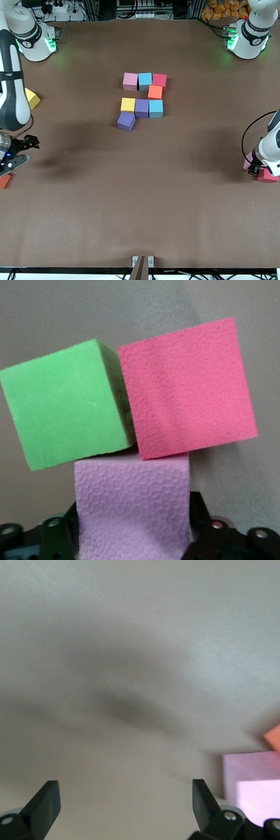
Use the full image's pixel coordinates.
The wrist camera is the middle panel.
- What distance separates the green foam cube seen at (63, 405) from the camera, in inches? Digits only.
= 4.9
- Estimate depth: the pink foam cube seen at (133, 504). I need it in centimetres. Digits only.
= 11.6
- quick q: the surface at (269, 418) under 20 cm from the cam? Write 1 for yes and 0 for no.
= 1
